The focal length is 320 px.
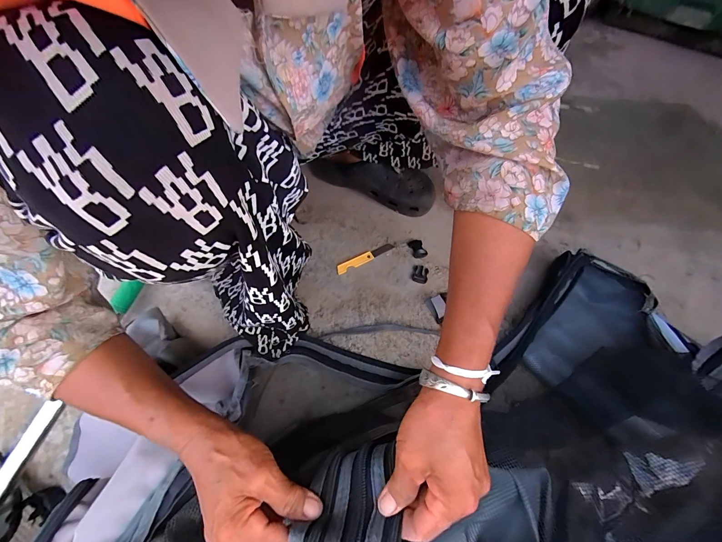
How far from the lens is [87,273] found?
0.882 feet

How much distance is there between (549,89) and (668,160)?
2.667ft

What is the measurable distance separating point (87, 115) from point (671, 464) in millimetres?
533

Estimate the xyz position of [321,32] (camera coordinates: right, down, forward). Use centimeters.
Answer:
(-2.9, -17.5, 23.2)

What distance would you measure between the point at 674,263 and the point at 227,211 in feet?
2.606

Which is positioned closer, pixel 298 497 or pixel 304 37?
pixel 304 37

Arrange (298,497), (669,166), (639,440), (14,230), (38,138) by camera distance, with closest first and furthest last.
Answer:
(38,138) → (14,230) → (298,497) → (639,440) → (669,166)

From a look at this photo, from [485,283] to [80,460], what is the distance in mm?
548

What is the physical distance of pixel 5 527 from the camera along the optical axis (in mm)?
398

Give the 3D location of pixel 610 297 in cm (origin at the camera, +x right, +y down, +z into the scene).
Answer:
(39.6, 4.1, 50.0)

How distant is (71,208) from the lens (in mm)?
124

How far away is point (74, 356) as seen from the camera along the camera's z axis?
262 mm

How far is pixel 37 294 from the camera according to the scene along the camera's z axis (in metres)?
0.227

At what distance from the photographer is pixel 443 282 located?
1.792 ft

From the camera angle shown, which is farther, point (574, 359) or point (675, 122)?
point (675, 122)

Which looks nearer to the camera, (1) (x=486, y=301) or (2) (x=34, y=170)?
(2) (x=34, y=170)

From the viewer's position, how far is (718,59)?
0.888 metres

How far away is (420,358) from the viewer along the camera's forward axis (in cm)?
47.8

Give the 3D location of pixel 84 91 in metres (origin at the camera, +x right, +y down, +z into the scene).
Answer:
(-0.101, -0.066, 0.115)

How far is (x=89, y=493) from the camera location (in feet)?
1.172

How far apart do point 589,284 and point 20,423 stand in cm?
92.8

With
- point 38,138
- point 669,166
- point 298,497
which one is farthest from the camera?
point 669,166

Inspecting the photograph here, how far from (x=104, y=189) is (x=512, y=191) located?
252mm
